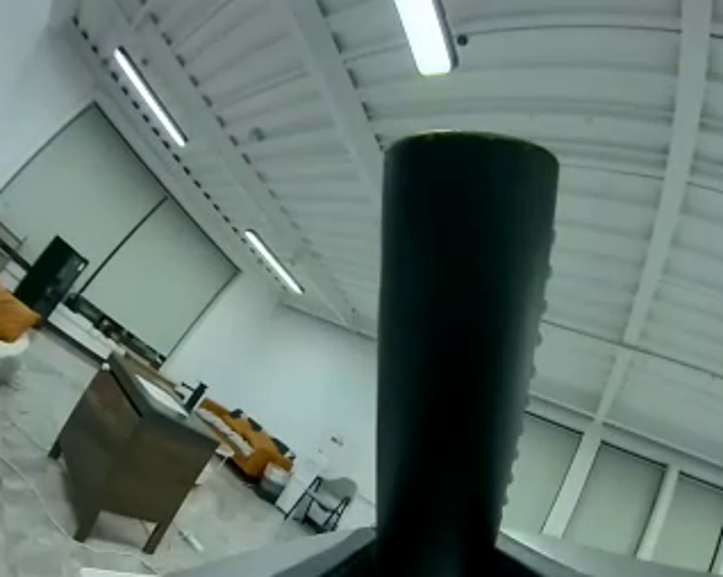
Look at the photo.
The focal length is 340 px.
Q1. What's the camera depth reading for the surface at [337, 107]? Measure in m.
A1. ~2.22 m

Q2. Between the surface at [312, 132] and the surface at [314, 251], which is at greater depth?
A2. The surface at [314, 251]

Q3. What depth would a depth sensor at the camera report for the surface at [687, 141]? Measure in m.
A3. ~1.08 m

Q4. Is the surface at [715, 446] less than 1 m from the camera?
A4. No

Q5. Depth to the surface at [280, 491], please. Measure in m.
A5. ~3.77 m

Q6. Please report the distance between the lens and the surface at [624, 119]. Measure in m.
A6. ~1.33 m

